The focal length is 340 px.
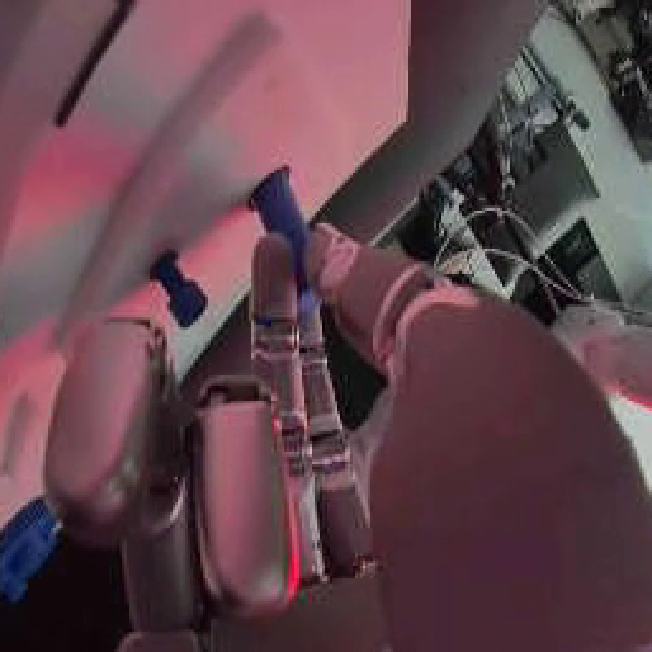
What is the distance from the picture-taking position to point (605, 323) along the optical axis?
1.246 ft

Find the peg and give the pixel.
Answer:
(277,211)

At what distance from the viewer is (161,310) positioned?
0.150 metres

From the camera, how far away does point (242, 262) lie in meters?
0.199

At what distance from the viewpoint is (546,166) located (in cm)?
129.7

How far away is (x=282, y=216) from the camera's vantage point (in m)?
0.135

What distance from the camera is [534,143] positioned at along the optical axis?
1309mm
